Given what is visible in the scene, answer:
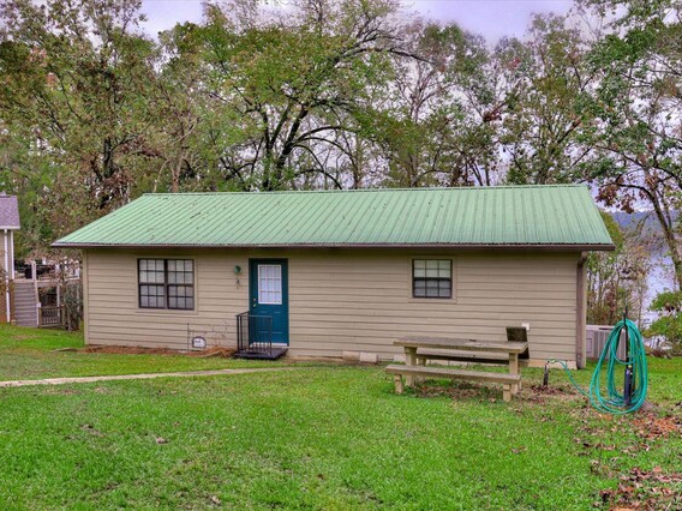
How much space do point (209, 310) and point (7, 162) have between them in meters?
28.9

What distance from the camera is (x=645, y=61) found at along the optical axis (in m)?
17.7

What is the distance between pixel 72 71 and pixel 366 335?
1353 cm

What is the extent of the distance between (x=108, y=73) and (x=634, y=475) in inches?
732

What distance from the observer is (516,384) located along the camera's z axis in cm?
751

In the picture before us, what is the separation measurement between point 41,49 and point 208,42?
21.5 ft

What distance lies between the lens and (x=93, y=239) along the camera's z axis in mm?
12831

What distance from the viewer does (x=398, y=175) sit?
25.5m

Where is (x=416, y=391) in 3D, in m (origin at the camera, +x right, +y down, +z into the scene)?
(1.09, 1.99, 8.03)

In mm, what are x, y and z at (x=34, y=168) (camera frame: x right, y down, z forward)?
(-19192, -5440, 33874)

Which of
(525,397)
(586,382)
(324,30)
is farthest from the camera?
(324,30)

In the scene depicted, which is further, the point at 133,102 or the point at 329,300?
the point at 133,102

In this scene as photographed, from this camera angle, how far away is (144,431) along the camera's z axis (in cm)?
569

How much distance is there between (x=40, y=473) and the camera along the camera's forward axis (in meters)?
4.54

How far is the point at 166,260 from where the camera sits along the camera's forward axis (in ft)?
42.3

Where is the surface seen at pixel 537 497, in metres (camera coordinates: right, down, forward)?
(1.54, 1.90, 4.32)

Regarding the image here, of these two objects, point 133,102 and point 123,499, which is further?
point 133,102

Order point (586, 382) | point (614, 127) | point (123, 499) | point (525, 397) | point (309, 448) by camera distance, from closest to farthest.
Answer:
point (123, 499)
point (309, 448)
point (525, 397)
point (586, 382)
point (614, 127)

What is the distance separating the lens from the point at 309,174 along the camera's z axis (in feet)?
86.3

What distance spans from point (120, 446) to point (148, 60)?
1971cm

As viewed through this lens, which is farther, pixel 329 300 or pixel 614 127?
pixel 614 127

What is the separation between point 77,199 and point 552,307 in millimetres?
16368

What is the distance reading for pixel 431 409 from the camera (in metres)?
6.78
